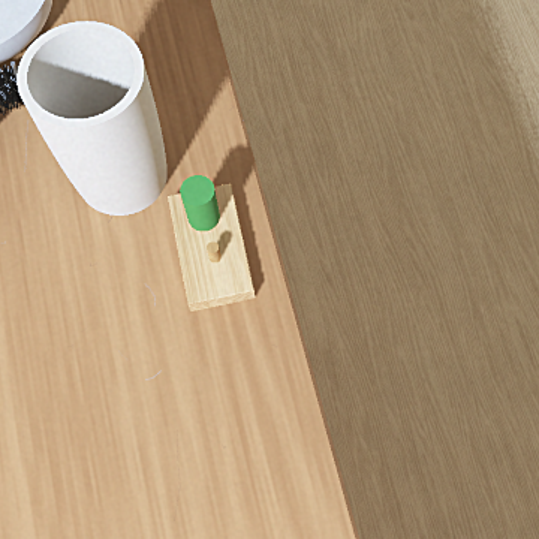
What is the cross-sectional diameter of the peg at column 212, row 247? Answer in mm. 6
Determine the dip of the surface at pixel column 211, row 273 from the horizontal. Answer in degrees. 0
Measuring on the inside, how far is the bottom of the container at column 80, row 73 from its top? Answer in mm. 95
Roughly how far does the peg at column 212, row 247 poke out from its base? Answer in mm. 14
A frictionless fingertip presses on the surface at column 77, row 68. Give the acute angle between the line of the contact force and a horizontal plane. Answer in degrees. 1
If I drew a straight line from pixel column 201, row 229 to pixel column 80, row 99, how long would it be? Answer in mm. 92
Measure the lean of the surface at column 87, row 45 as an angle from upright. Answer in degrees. 0
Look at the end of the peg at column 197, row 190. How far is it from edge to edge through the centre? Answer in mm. 17
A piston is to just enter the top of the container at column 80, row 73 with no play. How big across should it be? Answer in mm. 49
